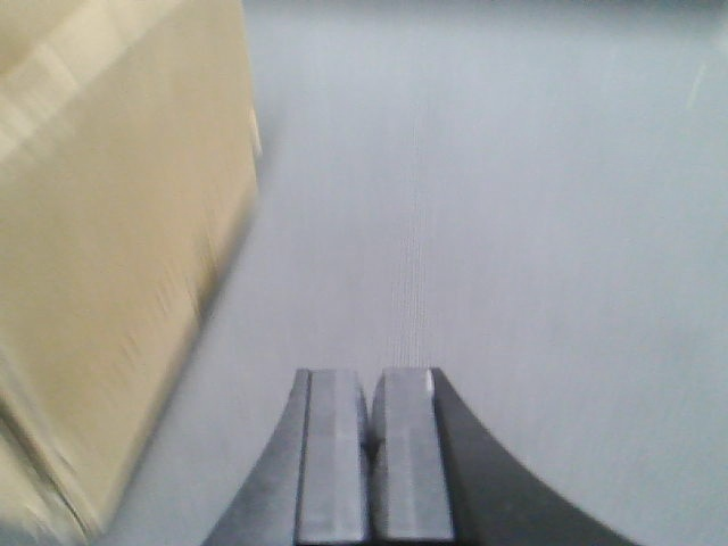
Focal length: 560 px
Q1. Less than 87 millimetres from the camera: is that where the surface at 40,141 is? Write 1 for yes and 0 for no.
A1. 0

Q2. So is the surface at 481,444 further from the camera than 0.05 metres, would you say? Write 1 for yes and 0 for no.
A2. 1

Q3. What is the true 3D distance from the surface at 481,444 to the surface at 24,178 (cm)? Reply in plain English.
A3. The estimated distance from the surface at 24,178 to the surface at 481,444 is 18.1 centimetres.

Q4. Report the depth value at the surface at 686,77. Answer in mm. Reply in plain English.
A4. From the lens, the surface at 686,77 is about 717 millimetres away.

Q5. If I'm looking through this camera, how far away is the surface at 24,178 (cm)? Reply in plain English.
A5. The depth of the surface at 24,178 is 19.5 centimetres.

